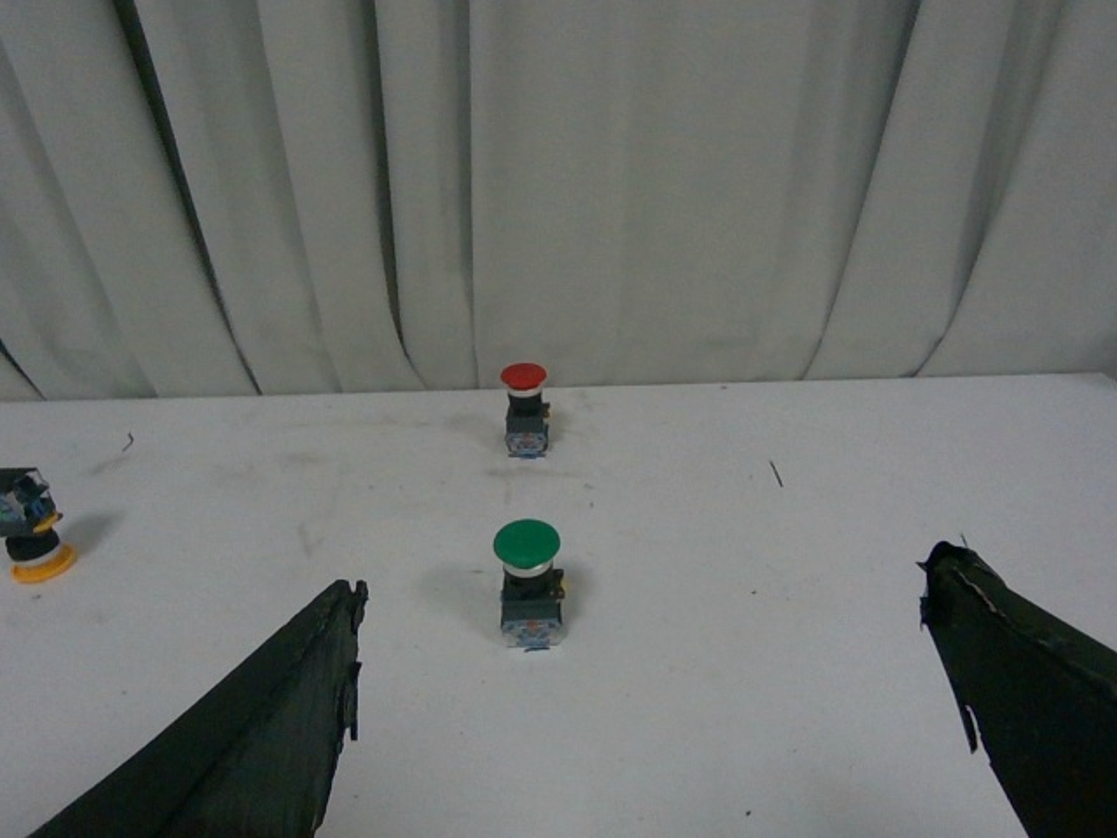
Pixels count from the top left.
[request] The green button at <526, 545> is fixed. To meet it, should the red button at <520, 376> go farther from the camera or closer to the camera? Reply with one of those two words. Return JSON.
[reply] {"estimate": "closer"}
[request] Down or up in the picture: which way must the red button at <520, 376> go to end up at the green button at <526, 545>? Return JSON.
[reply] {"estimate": "down"}
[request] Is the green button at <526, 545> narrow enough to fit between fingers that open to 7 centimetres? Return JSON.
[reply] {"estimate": true}
